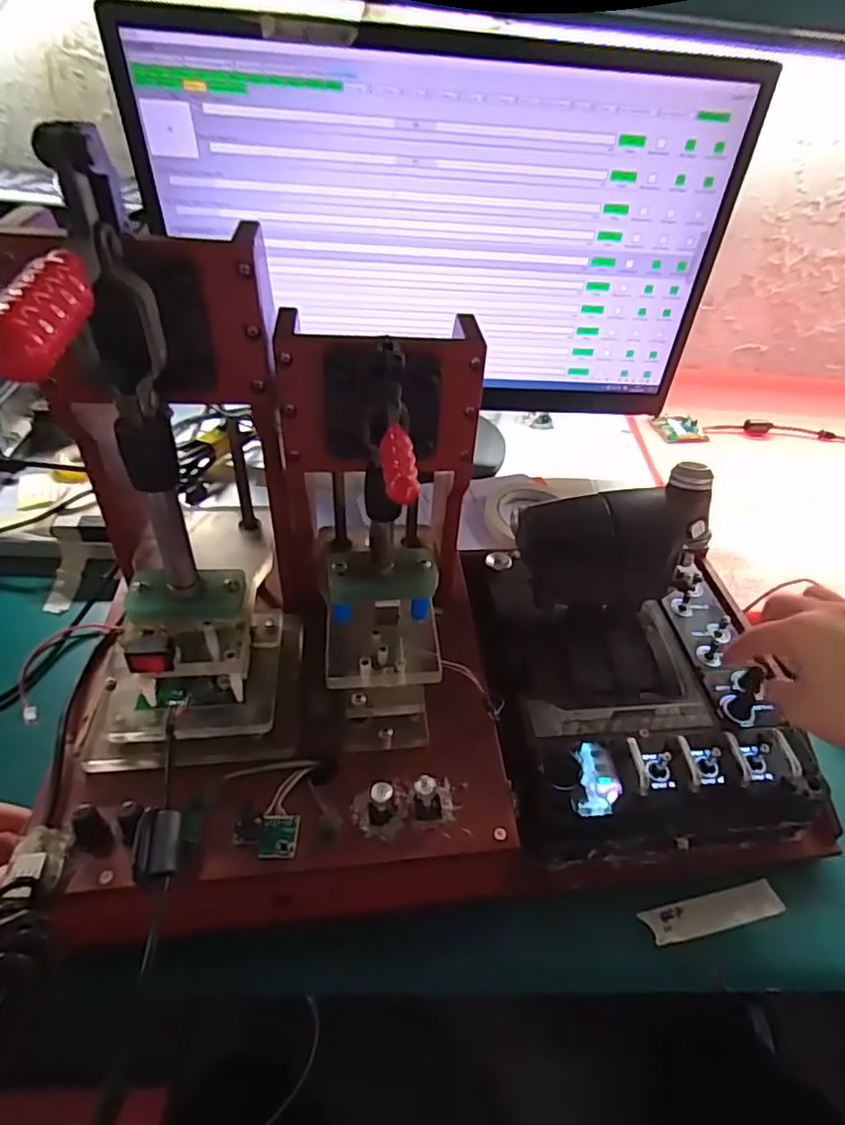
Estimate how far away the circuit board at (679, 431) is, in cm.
77.8
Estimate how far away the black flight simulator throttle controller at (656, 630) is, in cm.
42.5
